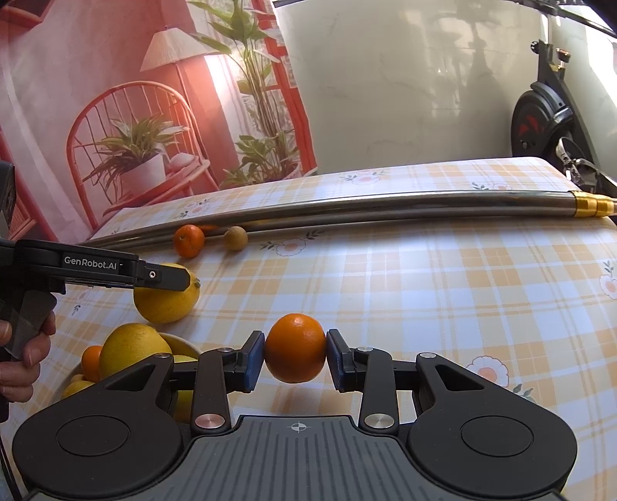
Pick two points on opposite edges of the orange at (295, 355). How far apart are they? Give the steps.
Physical size ≈ 3.4 cm
Edges: (295, 313), (295, 383)
Size in pixels = 383 - 313 = 70 px
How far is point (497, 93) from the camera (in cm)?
88.7
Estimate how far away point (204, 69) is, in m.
0.72
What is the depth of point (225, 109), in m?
0.83
